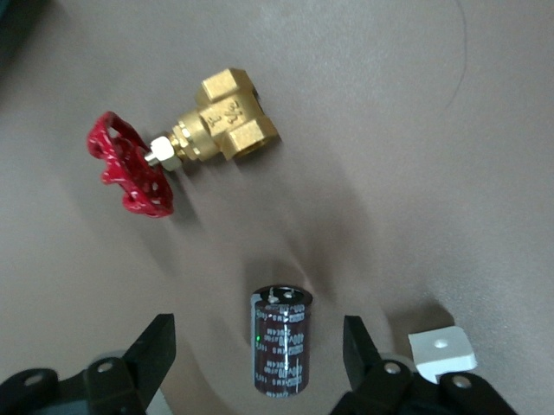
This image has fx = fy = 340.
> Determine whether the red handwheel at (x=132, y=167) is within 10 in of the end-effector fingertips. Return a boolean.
True
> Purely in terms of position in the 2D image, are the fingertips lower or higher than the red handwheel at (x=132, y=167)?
Lower
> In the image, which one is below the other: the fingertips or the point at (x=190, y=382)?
The point at (x=190, y=382)
